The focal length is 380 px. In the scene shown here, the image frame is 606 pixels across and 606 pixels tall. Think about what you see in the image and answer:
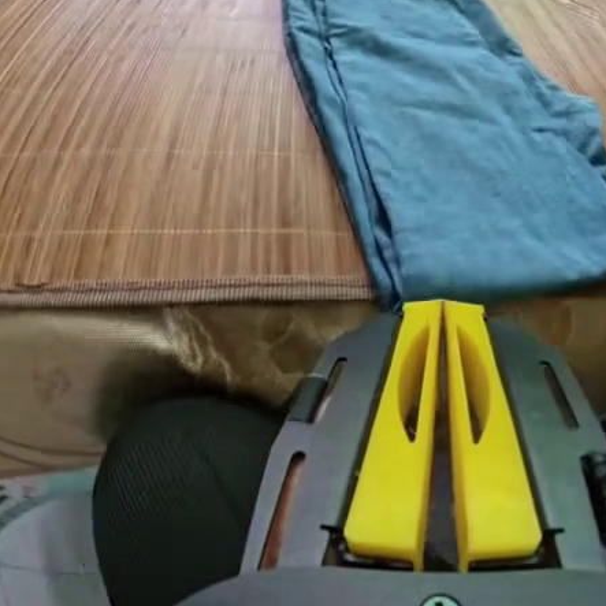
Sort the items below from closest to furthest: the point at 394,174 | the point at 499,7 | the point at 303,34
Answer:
the point at 394,174 < the point at 303,34 < the point at 499,7

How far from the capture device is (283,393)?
214 millimetres

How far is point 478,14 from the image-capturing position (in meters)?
0.351

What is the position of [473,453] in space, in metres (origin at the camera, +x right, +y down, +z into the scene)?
(0.033, 0.031, 0.069)

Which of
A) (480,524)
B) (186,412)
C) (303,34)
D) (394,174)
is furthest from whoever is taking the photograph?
(303,34)

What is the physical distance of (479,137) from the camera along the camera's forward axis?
268mm

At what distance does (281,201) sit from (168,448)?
0.473 feet

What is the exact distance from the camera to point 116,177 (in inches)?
8.87

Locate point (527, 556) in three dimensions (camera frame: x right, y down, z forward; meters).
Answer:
(0.035, 0.045, 0.051)

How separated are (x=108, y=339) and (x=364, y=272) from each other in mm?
141

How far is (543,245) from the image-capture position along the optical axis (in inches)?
8.76

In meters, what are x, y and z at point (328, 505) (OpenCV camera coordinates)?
(0.003, 0.037, 0.067)

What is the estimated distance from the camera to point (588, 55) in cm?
42.0

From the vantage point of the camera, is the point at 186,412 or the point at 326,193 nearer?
the point at 186,412

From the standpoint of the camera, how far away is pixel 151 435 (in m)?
0.176

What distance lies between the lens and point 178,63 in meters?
0.275

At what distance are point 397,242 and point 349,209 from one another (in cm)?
4.3

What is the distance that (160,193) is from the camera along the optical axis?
22.4cm

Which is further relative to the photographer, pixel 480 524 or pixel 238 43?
pixel 238 43

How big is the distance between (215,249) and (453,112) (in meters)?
0.213

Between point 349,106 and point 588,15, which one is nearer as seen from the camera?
point 349,106

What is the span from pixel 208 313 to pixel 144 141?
5.01 inches

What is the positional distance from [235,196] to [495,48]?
13.60 inches
